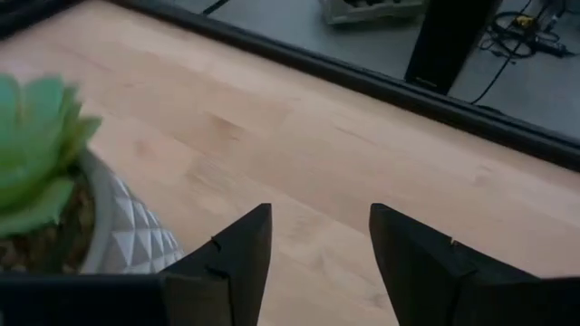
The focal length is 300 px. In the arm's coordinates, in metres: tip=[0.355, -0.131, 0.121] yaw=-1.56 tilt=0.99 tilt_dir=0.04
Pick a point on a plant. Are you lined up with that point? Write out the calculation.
Plant: at (45, 132)
Going straight down, the gripper lands at: (313, 295)
Offset right in the picture ≈ -0.095 m
Offset up in the picture ≈ 0.018 m
Picture right, in the arm's axes = (cos(yaw), sin(yaw)) = (cos(-1.56), sin(-1.56)) = (0.011, -1.000)
Picture up, in the arm's axes = (-sin(yaw), cos(yaw)) = (1.000, 0.011)
Move = offset right × picture right + offset up × picture up = -0.095 × (0.011, -1.000) + 0.018 × (1.000, 0.011) = (0.017, 0.095) m
New position = tip + move = (0.355, -0.131) + (0.017, 0.095) = (0.372, -0.036) m
Distance to move = √(0.017² + 0.095²) = 0.097 m
Lined up (within 0.02 m)? 0.097 ≥ 0.02, so no
